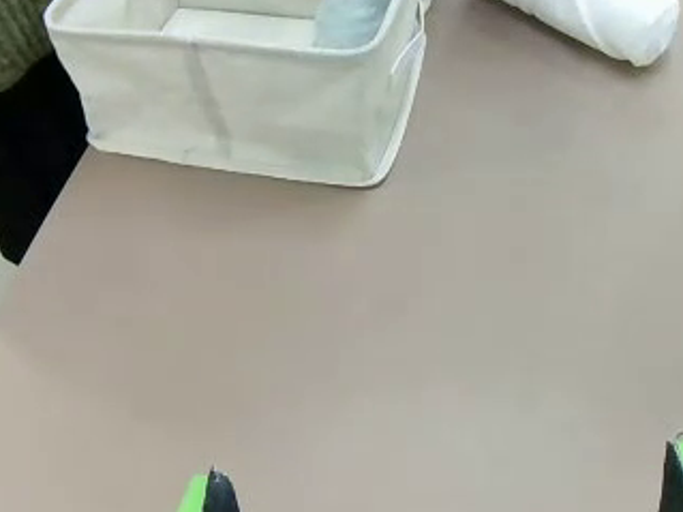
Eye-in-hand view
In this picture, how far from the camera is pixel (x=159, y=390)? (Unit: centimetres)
53.8
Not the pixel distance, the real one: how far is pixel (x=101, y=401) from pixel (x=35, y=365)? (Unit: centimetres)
6.6
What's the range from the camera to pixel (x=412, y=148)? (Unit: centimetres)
66.0
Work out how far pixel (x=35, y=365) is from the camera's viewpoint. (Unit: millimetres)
554
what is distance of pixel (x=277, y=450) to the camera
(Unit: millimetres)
509
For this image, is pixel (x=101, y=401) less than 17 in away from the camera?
No
